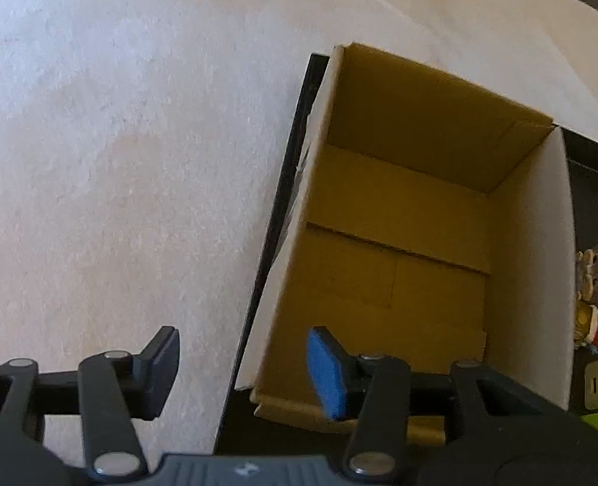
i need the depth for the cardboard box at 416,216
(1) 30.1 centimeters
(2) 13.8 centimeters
(1) 30.1 centimeters
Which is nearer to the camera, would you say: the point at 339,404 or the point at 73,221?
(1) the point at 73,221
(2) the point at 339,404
(2) the point at 339,404
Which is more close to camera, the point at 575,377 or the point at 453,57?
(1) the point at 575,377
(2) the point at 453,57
(1) the point at 575,377
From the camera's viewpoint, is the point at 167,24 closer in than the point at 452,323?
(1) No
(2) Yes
(1) No
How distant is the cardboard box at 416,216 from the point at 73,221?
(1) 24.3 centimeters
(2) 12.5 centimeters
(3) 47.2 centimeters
(1) 24.3 centimeters
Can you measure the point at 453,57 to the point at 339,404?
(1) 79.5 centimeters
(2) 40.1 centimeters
(2) 40.1 centimeters
